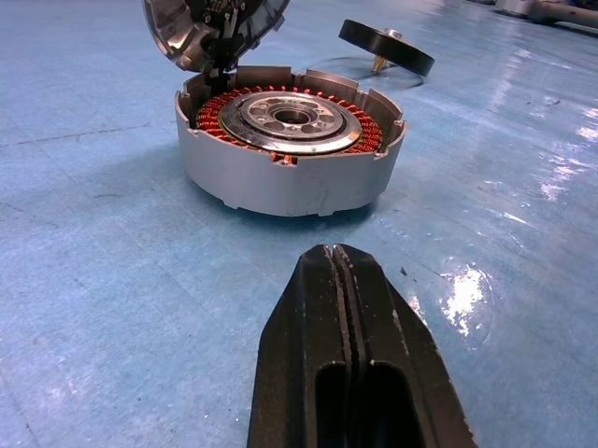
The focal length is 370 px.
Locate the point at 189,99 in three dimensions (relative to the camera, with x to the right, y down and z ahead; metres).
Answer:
(-0.046, -0.054, 0.155)

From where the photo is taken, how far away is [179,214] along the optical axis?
0.143 m

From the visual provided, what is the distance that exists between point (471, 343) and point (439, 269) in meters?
0.032

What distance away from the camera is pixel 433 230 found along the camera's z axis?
0.508ft

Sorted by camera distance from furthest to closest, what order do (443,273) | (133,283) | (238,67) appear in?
(238,67), (443,273), (133,283)

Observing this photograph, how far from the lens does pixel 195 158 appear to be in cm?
13.2

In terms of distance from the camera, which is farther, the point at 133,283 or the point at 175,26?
the point at 175,26

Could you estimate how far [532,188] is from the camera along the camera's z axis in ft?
0.640

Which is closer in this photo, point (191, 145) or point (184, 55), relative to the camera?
point (191, 145)

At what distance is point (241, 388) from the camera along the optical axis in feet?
0.301

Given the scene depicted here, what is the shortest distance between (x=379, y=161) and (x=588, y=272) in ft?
0.315

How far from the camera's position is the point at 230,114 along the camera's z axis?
0.155m

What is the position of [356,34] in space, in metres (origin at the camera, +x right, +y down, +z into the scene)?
(0.049, -0.162, 0.307)

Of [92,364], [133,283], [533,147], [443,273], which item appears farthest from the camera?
[533,147]

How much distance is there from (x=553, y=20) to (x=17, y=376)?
3.249 feet

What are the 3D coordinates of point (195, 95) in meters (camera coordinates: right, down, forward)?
(-0.045, -0.058, 0.161)

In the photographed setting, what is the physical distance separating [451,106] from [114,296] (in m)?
0.272

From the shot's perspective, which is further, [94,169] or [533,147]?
[533,147]

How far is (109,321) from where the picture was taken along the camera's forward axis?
10.2 cm

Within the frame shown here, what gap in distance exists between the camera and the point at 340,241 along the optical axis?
14.2cm

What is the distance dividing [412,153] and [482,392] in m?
0.143

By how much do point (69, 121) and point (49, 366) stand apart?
0.146 metres

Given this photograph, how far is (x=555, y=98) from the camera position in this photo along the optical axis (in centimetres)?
33.8
